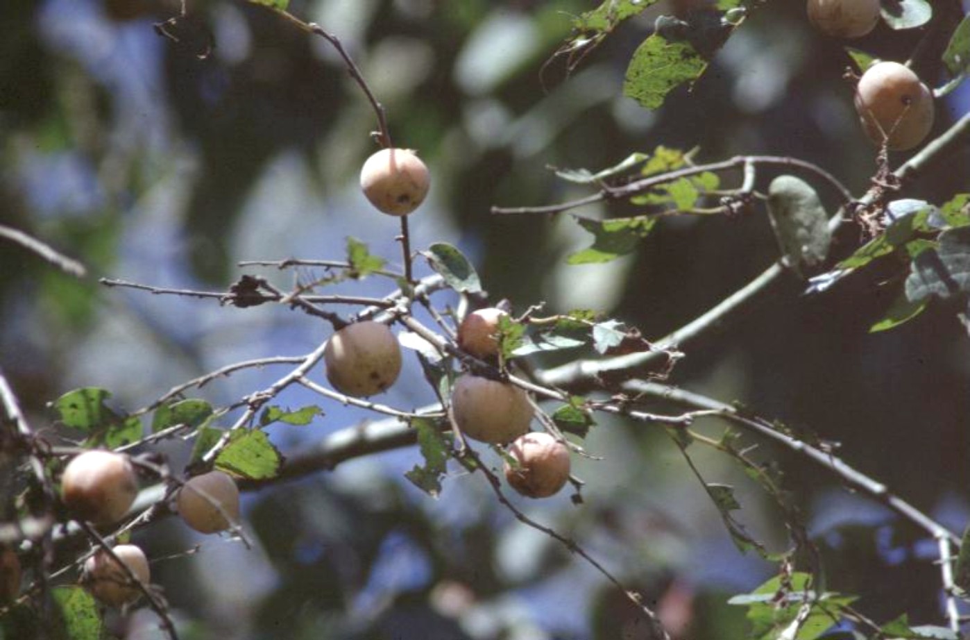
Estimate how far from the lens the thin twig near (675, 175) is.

99.5cm

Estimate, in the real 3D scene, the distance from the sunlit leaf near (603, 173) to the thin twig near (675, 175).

4.2cm

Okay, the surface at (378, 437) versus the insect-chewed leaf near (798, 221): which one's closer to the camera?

the insect-chewed leaf near (798, 221)

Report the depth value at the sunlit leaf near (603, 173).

101.6cm

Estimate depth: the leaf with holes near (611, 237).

106.4cm

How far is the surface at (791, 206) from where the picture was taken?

93.2cm

